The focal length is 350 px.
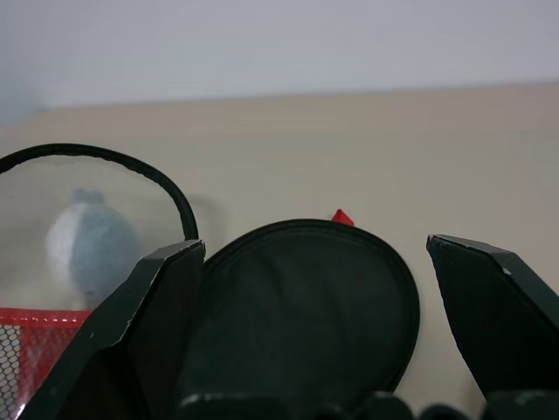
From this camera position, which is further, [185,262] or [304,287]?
[304,287]

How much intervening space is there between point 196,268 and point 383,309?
173 millimetres

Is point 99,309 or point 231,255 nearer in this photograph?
point 99,309

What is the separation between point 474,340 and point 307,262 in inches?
7.70

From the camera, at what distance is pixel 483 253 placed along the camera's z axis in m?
0.076

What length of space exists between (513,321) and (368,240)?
215 millimetres

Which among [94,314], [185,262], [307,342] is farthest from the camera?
[307,342]

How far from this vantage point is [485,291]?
2.94 inches

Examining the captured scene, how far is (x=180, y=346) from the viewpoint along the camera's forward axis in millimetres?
78

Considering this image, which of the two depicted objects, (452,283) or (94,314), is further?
(452,283)

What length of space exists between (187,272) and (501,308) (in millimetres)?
70

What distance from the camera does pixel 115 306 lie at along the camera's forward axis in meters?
0.063

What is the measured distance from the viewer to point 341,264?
0.266 m

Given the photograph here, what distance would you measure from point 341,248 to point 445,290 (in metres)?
0.187

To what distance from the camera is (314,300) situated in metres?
0.245

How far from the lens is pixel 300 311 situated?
0.240 metres

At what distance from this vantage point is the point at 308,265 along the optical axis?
27.0 cm

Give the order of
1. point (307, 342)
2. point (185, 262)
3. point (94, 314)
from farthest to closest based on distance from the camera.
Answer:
point (307, 342), point (185, 262), point (94, 314)

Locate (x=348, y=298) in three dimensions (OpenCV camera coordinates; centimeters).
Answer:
(5.2, 6.2, 24.2)

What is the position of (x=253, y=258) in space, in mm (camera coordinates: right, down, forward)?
(-17, 40, 282)

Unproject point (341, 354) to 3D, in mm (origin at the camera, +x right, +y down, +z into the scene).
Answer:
(41, 89, 211)

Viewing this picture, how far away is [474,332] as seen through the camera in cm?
7.9

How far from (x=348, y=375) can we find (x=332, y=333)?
2.9 centimetres
